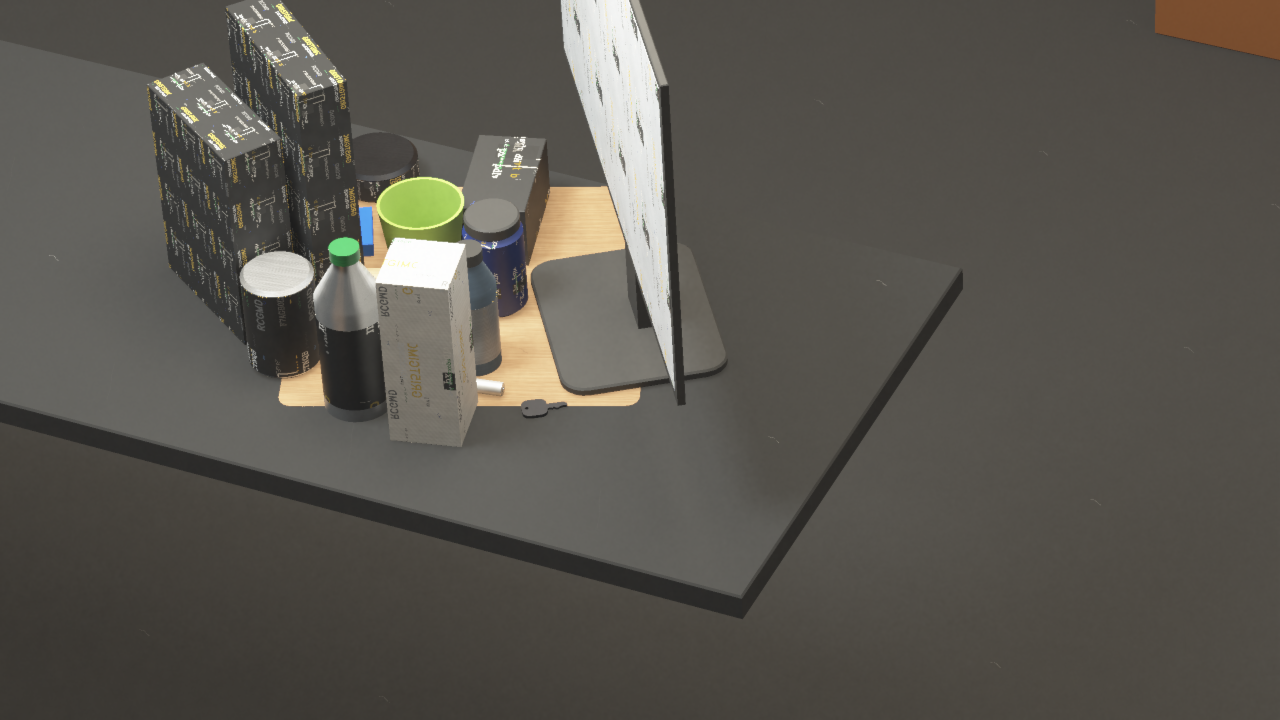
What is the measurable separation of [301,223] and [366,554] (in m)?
1.05

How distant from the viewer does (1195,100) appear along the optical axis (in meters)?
7.27

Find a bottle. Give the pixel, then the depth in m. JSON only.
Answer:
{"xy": [349, 337], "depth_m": 5.521}

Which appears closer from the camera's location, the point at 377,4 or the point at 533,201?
the point at 533,201

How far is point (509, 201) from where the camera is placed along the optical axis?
5.75 metres

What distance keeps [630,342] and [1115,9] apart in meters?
1.95

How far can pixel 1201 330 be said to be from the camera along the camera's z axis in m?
6.89

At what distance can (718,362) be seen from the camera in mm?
5619

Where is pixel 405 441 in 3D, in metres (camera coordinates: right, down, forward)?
(-0.231, 0.080, 5.558)

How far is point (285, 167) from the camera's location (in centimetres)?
563.3

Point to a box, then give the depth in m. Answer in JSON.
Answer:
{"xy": [216, 187], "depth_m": 5.595}

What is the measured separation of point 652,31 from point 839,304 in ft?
5.90

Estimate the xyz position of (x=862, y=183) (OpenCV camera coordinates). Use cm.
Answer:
(28.3, -22.4, 716.2)

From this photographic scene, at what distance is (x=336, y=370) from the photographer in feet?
18.21

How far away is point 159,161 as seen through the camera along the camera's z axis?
5.71 meters

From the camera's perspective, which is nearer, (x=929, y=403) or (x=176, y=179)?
(x=176, y=179)

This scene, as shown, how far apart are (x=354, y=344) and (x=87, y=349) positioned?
1.078 ft

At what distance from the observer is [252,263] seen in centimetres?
561.8

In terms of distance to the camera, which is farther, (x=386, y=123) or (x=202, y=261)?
(x=386, y=123)
